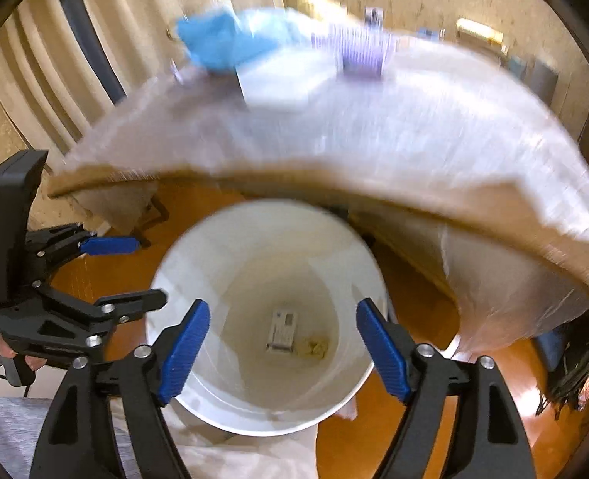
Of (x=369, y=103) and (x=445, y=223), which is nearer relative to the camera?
(x=445, y=223)

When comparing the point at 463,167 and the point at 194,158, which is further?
the point at 194,158

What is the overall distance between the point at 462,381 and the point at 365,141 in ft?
0.45

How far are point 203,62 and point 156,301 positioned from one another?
210 millimetres

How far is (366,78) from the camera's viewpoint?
7.43 inches

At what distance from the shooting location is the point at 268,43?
160 mm

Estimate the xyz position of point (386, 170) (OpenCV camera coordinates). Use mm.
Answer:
(51, -39, 122)

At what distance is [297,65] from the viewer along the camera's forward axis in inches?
6.35

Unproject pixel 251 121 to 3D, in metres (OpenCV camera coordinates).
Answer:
(-0.033, -0.092, 0.166)

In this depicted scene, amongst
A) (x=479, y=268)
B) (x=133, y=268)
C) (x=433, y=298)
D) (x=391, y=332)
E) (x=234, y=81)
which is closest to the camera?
(x=391, y=332)

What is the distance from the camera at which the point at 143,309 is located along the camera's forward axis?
0.395 feet

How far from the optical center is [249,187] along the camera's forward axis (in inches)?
5.27

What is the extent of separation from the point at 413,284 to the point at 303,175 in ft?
3.23

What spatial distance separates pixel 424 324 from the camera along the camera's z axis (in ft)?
2.80

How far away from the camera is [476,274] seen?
422 mm

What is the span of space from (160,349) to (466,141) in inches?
8.53

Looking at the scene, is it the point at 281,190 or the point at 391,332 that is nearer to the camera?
the point at 391,332

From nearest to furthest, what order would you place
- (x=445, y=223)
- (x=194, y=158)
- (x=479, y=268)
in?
(x=445, y=223)
(x=194, y=158)
(x=479, y=268)

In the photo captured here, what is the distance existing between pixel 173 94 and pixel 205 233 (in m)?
0.20

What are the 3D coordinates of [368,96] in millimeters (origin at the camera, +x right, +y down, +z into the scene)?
(64, -120, 167)

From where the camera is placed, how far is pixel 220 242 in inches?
12.11

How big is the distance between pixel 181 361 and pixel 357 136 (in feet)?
0.51

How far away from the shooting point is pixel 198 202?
127.0 cm
